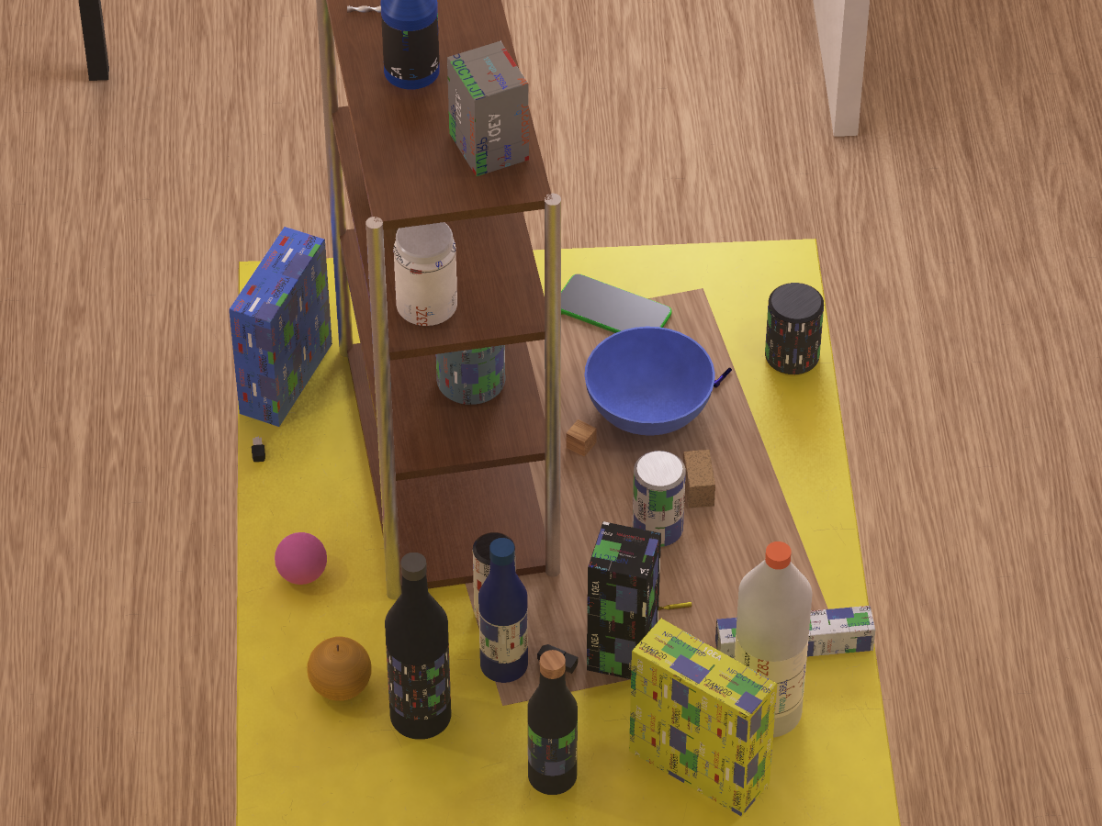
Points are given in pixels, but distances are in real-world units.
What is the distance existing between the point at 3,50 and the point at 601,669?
84.32 inches

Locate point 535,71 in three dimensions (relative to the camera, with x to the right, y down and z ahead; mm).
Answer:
(-26, -582, 6084)

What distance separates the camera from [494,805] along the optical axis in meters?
4.35

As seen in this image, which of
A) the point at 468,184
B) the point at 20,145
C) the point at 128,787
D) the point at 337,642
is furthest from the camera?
the point at 20,145

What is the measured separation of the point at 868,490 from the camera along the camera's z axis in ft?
17.94

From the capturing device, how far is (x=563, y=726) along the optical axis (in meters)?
4.26

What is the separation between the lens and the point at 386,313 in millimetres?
4164

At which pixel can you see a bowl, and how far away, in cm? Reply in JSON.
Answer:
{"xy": [649, 379], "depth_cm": 479.8}

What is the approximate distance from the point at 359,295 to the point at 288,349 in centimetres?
16.0

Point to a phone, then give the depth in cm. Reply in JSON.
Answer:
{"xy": [610, 306], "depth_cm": 488.5}

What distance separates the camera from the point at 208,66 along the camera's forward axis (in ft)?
19.98

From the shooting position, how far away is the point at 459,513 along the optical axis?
182.46 inches

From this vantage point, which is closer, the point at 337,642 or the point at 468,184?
the point at 468,184

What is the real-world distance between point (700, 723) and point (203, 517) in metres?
1.39

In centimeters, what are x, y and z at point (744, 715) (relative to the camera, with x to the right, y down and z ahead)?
(22.6, 35.4, 418.8)

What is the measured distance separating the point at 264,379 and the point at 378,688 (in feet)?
1.56

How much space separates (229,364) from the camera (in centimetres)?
563.9

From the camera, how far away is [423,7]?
13.522 feet

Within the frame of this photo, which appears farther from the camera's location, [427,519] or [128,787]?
[128,787]
